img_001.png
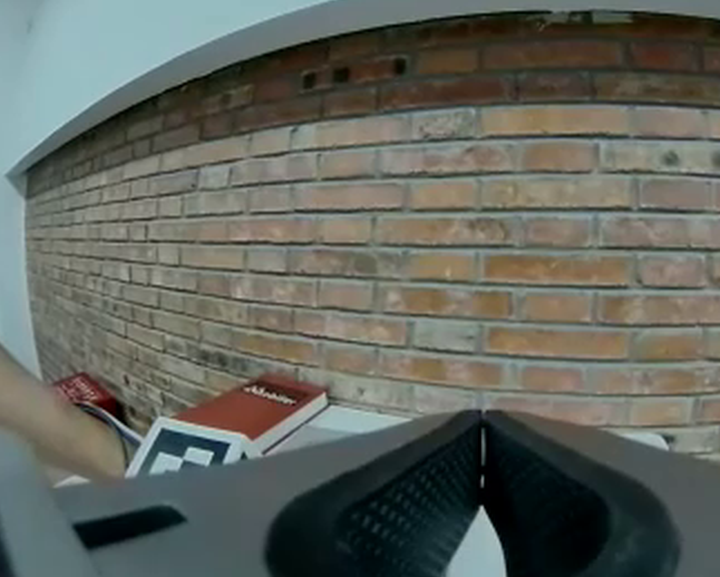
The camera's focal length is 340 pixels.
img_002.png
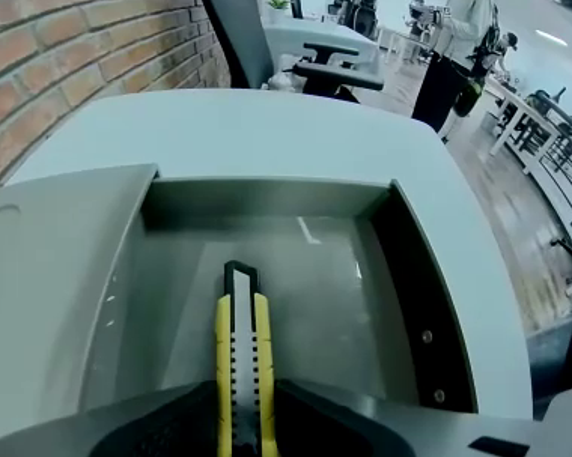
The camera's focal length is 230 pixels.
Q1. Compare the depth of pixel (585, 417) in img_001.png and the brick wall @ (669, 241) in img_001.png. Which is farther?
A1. Pixel (585, 417) in img_001.png.

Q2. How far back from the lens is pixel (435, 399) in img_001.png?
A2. It's 57 cm away.

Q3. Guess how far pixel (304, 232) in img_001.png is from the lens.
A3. I'd estimate 65 cm.

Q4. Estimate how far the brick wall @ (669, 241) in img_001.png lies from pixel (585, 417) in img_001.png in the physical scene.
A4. roughly 31 cm

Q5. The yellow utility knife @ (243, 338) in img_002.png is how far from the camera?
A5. It's 10 cm away.

